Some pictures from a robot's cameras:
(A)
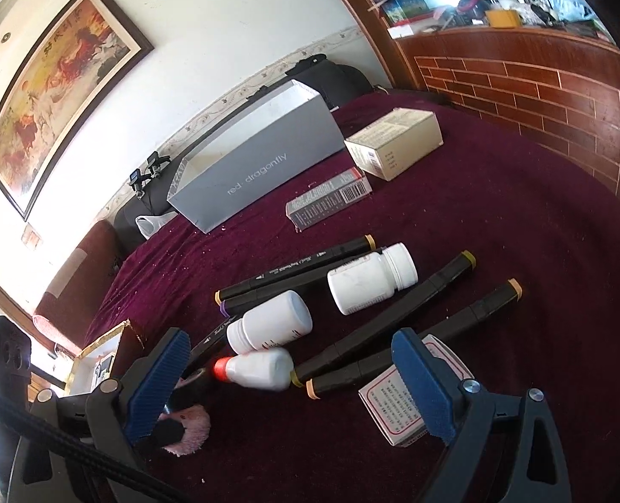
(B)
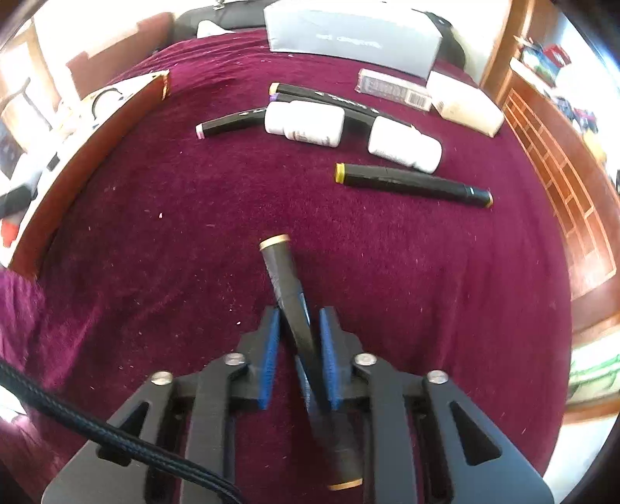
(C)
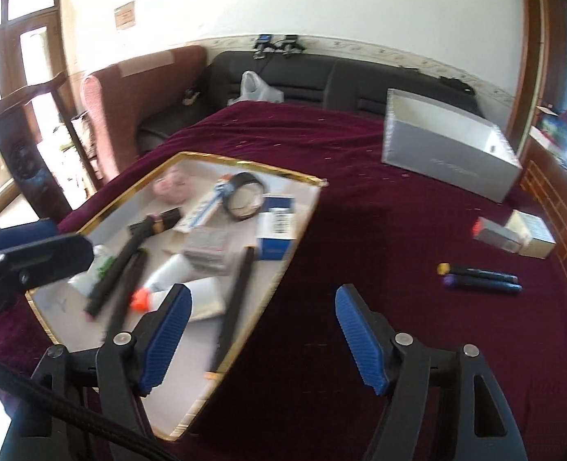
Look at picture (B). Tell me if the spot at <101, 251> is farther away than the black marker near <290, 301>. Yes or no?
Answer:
Yes.
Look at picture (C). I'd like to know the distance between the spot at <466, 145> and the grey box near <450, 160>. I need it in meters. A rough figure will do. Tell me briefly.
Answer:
Straight line: 0.04m.
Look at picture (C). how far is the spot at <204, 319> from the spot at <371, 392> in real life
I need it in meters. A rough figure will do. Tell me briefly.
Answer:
Somewhere around 0.16m.
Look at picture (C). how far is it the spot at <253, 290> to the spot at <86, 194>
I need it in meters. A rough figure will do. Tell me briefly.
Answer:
About 1.71m apart.
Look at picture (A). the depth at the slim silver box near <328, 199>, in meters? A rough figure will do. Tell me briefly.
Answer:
Maybe 0.27m.
